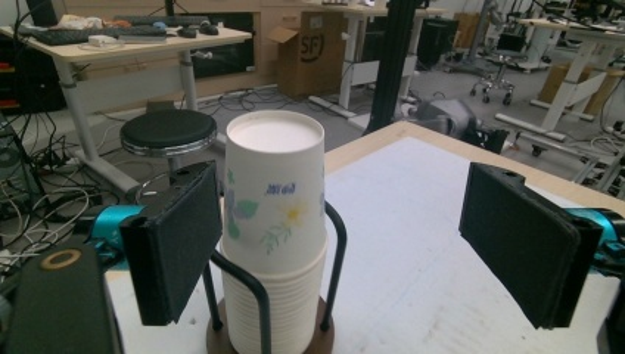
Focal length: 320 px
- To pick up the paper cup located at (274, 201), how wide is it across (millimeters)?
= 54
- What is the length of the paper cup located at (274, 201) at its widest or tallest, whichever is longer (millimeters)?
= 96
